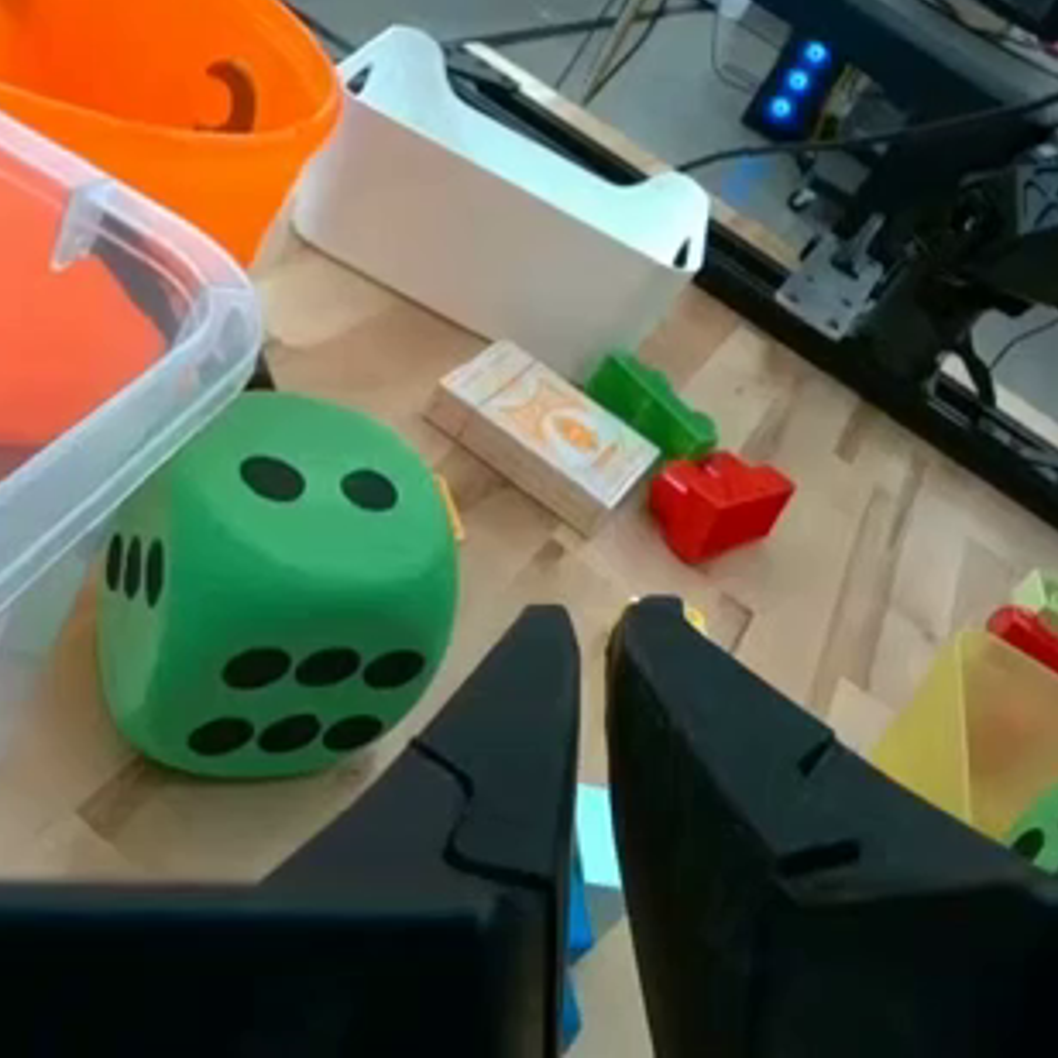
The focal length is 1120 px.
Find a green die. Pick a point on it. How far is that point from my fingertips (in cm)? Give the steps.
Where the fingertips would meet: pixel (586, 645), depth ≈ 11.0 cm
Green die: pixel (279, 575), depth ≈ 26.5 cm
Ahead = object depth - fingertip depth = 26.5 - 11.0 = 15.5 cm
Right of the fingertips ≈ -5.8 cm
Down from the fingertips ≈ 1.0 cm
Total distance = √(ahead² + right² + down²) = √(15.5² + (-5.8)² + 1.0²) = 16.6 cm
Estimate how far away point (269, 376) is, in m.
0.443
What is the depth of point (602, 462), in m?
0.483
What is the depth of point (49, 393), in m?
0.291
